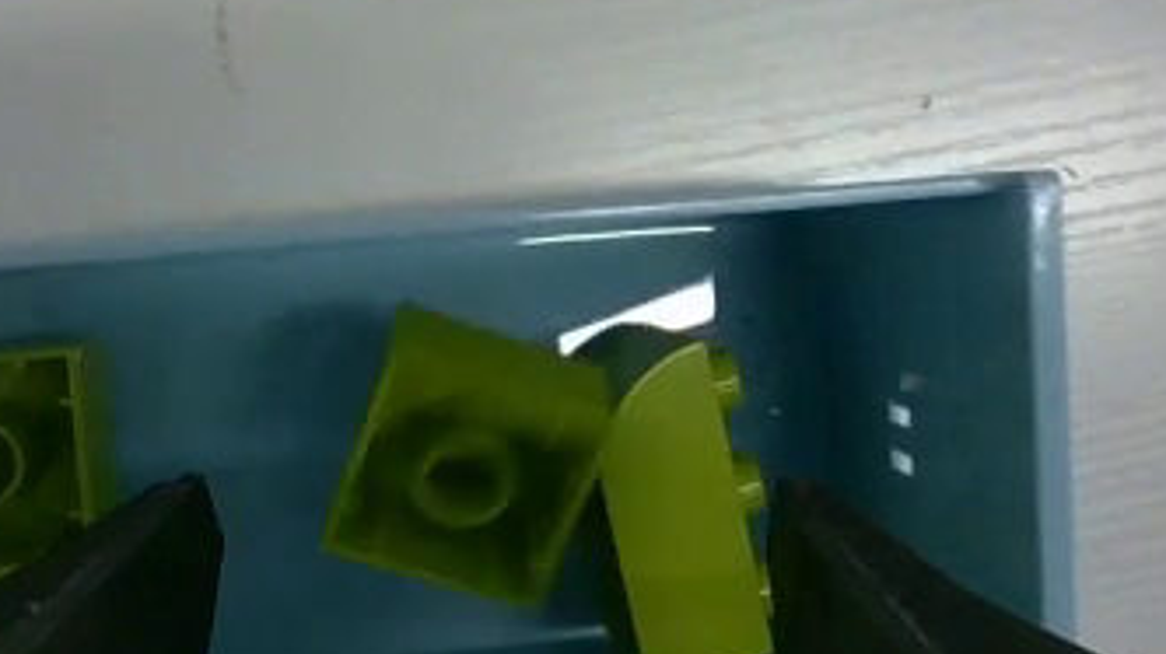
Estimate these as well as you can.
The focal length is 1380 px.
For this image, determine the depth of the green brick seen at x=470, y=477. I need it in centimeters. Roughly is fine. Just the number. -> 19
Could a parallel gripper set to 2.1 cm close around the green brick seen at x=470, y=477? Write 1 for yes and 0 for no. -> 0
